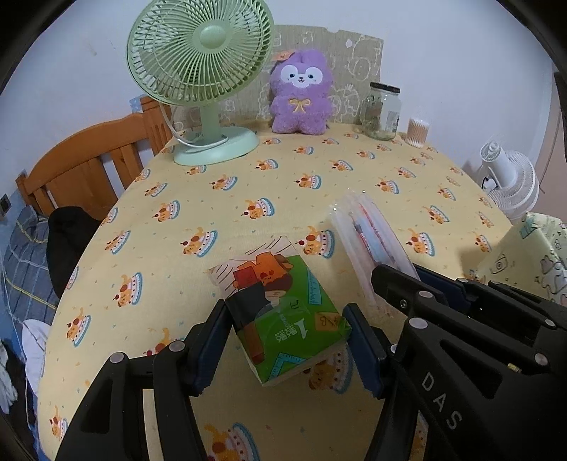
Query: i need the depth for the tissue pack at pixel (x=284, y=312)
Result: 4.0in
Query: camera to the spot at pixel (x=297, y=340) distance pls
Result: 3.8in
Query: I'm checking: the spot at pixel (x=119, y=288) further than 20in from the camera? Answer yes or no.
Result: No
Query: Tell me which of the spot at pixel (x=407, y=378) and the spot at pixel (x=371, y=220) sits nearer to the lens.
Result: The spot at pixel (x=407, y=378)
Query: Quick one: depth of the spot at pixel (x=383, y=281)?
Result: 4.6in
